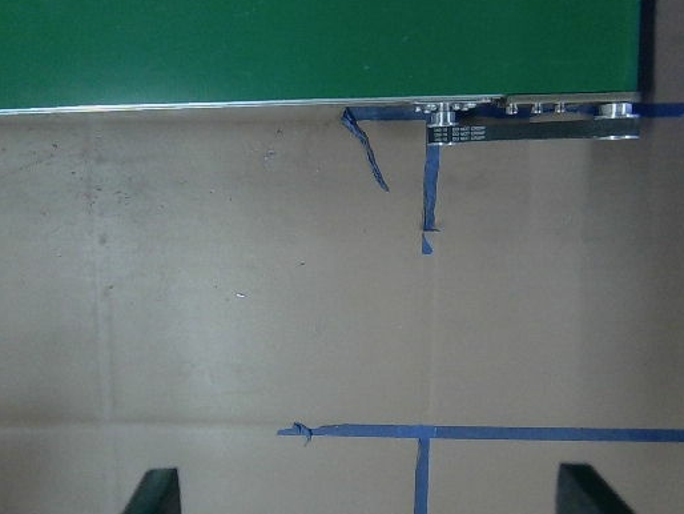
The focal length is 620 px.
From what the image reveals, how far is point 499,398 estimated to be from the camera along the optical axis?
47.2 cm

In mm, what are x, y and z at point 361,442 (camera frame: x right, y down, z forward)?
(15, 144, 478)

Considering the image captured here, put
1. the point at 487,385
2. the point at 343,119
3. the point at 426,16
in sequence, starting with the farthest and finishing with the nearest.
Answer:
the point at 487,385 → the point at 343,119 → the point at 426,16

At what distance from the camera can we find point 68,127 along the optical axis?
1.450ft

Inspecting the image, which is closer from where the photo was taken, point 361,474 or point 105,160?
point 105,160

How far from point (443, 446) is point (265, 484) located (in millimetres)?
142

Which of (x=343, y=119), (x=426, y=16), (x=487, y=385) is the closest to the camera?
(x=426, y=16)

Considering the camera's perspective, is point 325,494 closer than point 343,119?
No

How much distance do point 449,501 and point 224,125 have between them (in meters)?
0.334

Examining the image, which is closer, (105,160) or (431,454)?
(105,160)

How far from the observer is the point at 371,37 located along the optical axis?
36.8 cm

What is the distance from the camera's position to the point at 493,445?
1.566ft

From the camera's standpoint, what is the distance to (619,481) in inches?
18.94

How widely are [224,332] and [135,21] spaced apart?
224 mm

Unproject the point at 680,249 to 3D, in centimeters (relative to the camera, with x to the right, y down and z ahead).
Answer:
(24.4, -0.5, 45.4)

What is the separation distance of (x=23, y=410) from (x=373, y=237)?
0.305 meters

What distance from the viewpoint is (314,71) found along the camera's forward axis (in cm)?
37.0

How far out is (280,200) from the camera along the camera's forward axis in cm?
45.0

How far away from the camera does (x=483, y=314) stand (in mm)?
462

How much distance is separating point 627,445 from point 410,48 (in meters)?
0.338

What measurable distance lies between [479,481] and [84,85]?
39.9cm

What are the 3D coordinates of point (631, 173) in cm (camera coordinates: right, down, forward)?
(20.5, -5.9, 44.6)

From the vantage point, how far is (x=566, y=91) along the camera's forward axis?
1.207 ft
